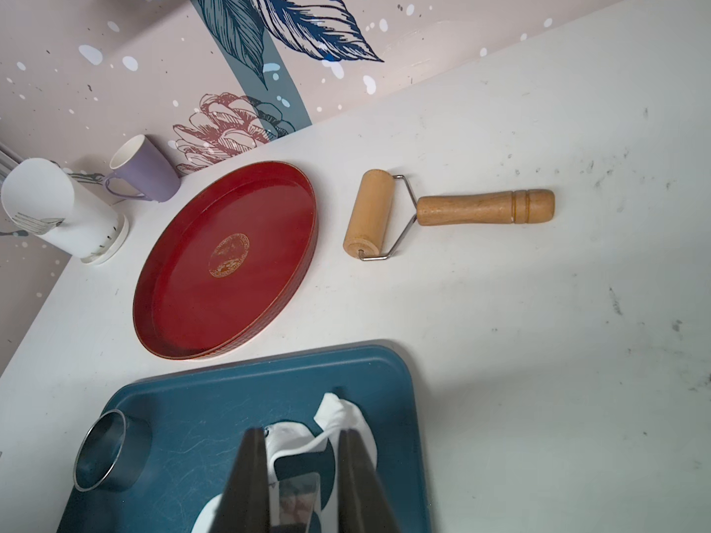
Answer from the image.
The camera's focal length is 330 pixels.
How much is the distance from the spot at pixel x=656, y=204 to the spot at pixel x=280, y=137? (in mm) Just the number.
513
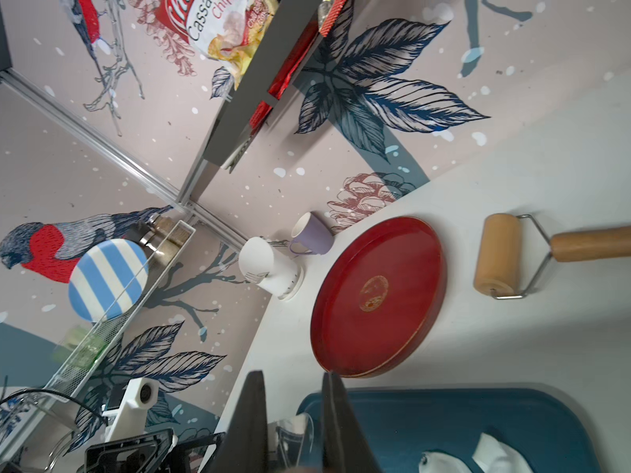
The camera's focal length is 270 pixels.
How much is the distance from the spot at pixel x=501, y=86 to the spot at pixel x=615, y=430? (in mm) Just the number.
444
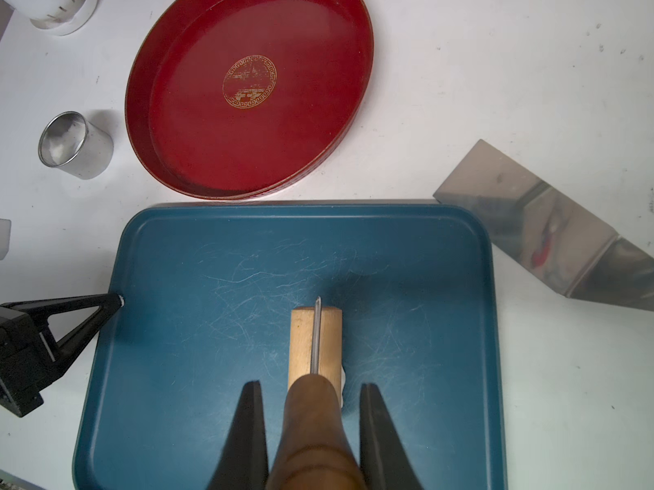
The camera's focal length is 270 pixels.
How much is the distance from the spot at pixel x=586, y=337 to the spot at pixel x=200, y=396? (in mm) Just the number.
338
